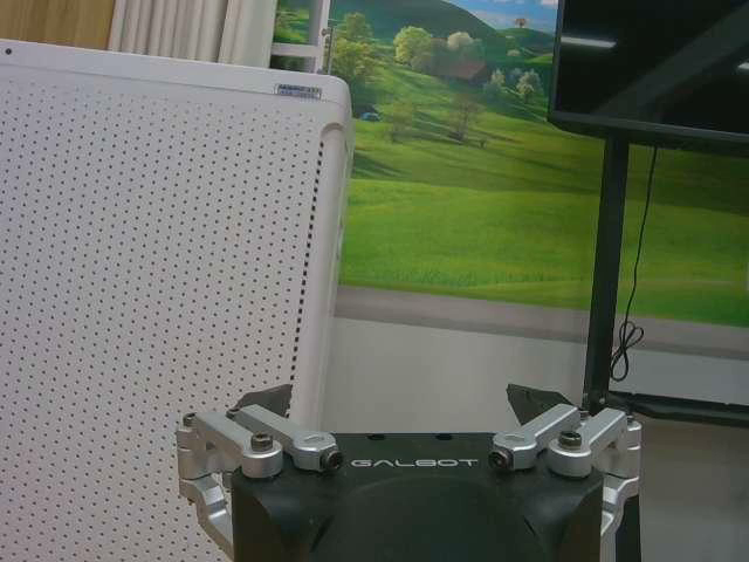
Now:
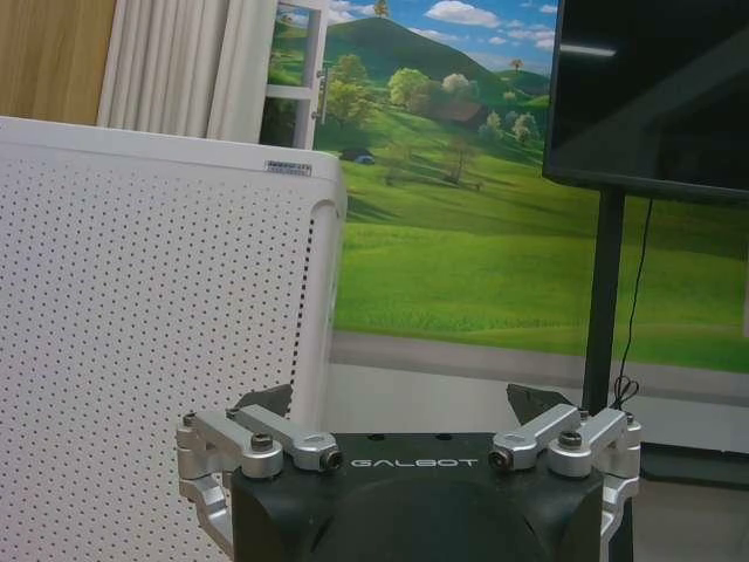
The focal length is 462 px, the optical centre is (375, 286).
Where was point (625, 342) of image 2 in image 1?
[628, 296]
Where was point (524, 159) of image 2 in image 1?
[528, 116]
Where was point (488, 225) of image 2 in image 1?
[493, 181]
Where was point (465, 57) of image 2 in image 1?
[469, 16]
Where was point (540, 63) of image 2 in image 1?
[544, 22]
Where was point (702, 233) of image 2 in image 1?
[706, 189]
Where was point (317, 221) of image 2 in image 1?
[327, 144]
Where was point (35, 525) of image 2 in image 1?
[47, 441]
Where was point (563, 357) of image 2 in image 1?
[567, 311]
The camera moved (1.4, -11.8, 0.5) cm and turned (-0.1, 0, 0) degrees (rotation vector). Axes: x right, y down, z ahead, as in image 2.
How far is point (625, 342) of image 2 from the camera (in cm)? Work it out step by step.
In image 1: (628, 296)
Lens distortion: small
Without the rotation = (628, 296) rotated by (0.1, 0, 0) degrees = (628, 295)
Disparity in y = 295 - 342 = -47 px
Pixels from centre = 295 - 286 = 9 px
Depth = (focal length * move down - pixels from centre * move ahead) / disparity = (462 * (-11.8) - 9 * 0.5) / (-47) = (-5451.6 - 4.5) / (-47) = -5456.1 / (-47) = 116.1 cm
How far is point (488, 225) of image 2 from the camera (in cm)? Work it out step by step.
In image 1: (493, 181)
Lens distortion: small
Without the rotation = (493, 181) rotated by (0.1, 0, 0) degrees = (493, 180)
Disparity in y = 180 - 225 = -45 px
Pixels from centre = 180 - 286 = -106 px
Depth = (focal length * move down - pixels from centre * move ahead) / disparity = (462 * (-11.8) - (-106) * 0.5) / (-45) = (-5451.6 - (-53)) / (-45) = -5398.6 / (-45) = 120.0 cm
